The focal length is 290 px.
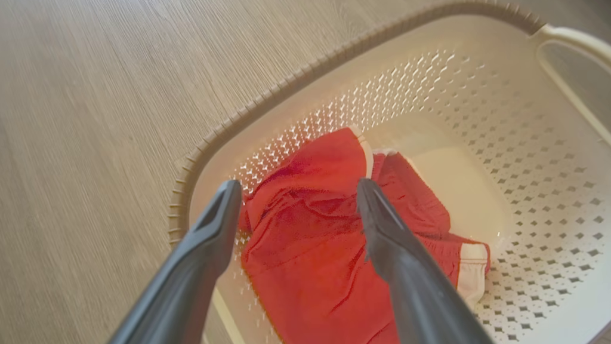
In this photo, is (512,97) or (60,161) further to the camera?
(60,161)

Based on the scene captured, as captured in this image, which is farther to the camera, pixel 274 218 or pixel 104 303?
pixel 104 303

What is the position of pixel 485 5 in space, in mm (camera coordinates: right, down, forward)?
(124, -114, 188)

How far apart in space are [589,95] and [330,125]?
18.0 centimetres

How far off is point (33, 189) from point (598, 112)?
1.910 ft

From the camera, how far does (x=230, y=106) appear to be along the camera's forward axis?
367mm

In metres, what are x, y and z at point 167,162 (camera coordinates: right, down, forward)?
(-0.171, -0.013, 0.361)

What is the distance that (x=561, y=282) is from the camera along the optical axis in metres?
0.211

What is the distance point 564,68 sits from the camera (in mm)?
184

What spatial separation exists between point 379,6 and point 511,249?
328 millimetres

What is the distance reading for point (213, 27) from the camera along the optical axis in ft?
1.283

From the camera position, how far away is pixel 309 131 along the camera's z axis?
0.776 ft

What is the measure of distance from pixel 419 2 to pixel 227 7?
10.41 inches

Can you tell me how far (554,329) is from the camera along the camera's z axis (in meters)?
0.186

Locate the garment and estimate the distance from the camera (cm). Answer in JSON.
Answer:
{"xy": [310, 269], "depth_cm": 28.4}

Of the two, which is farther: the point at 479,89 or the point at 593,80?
the point at 479,89

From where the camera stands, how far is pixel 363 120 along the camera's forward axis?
0.279 m

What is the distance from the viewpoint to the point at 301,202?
291 mm
